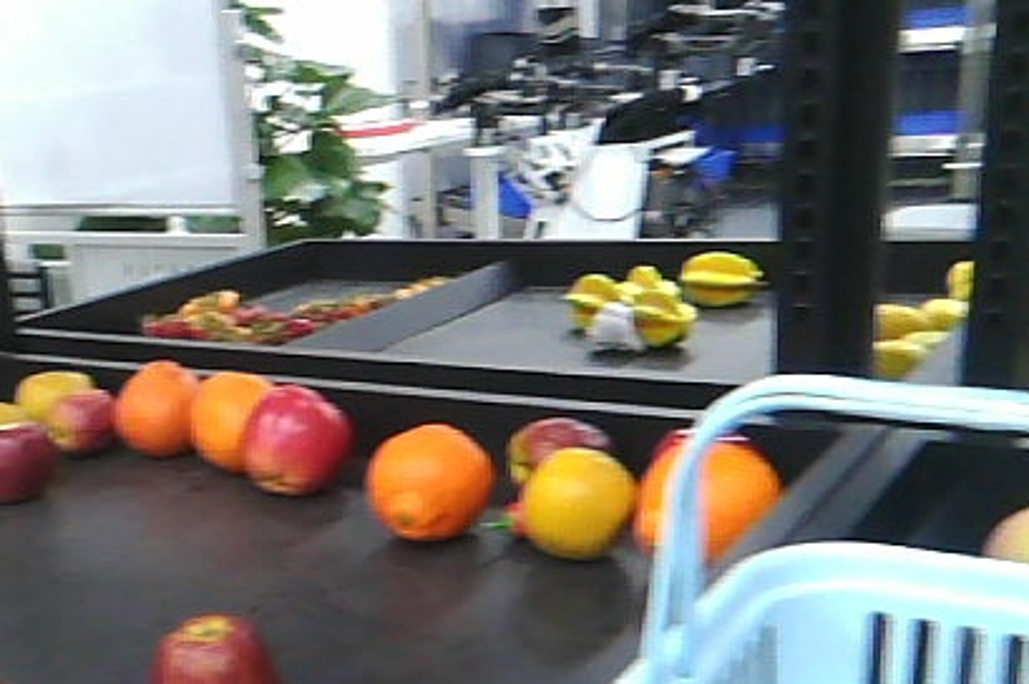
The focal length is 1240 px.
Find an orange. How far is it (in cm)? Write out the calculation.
Position in the image: (431, 479)
Endpoints: (386, 524), (472, 439)
Size in the image = sqrt((472 - 386)^2 + (524 - 439)^2) = 121 px
True size ≈ 9.4 cm
Depth = focal length * true size / size in the image = 1240 * 9.4 / 121 = 96.3 cm
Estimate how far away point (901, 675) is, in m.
0.505
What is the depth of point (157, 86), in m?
2.117
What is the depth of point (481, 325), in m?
1.725
